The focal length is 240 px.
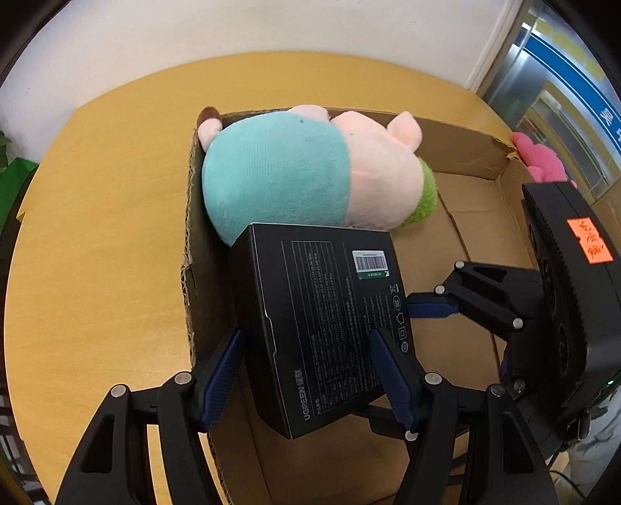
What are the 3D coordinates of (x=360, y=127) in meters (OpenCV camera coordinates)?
(0.039, -0.103, 0.150)

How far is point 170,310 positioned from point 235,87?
15.31 inches

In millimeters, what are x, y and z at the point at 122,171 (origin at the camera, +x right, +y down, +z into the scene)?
(-246, -128, 229)

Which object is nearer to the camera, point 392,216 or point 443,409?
point 443,409

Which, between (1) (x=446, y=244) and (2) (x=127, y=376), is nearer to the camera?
(2) (x=127, y=376)

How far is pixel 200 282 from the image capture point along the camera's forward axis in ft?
0.406

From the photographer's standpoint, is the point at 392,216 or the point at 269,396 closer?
the point at 269,396

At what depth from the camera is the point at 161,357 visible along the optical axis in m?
0.163

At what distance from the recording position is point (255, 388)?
0.360 feet

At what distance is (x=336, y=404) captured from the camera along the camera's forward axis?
0.103 metres

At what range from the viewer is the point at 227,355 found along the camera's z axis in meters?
0.093

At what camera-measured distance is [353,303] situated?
0.403 ft

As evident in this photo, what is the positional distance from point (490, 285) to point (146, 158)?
15.06 inches

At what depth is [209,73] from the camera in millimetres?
350

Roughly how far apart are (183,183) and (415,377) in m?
0.271

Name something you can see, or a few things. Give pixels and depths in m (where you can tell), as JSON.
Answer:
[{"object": "plush", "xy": [306, 175], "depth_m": 0.136}, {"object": "carton", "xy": [477, 155], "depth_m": 0.265}, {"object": "yellow worktop", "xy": [97, 233]}]

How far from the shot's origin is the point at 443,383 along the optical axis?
0.223 feet

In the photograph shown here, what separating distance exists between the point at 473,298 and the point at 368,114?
7.33 inches
